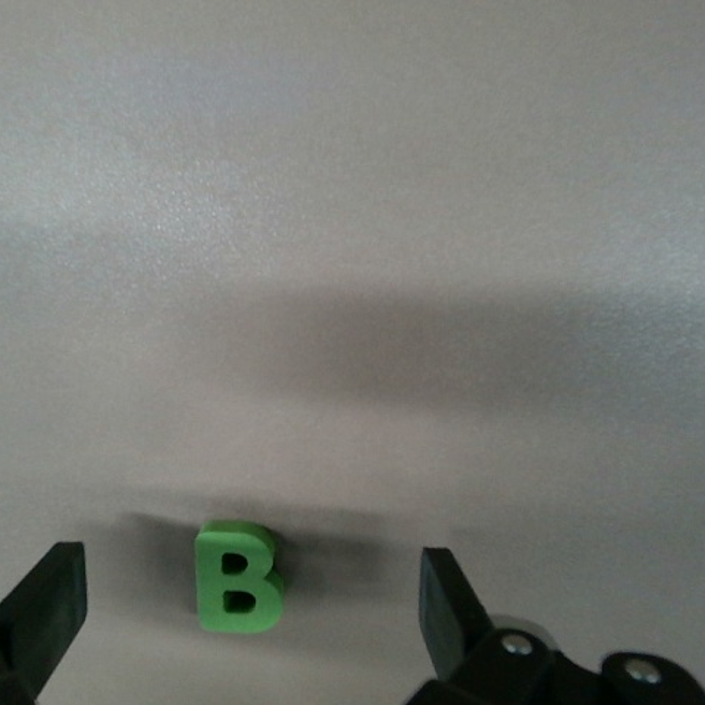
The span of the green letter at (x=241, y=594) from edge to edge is 2.3 centimetres.
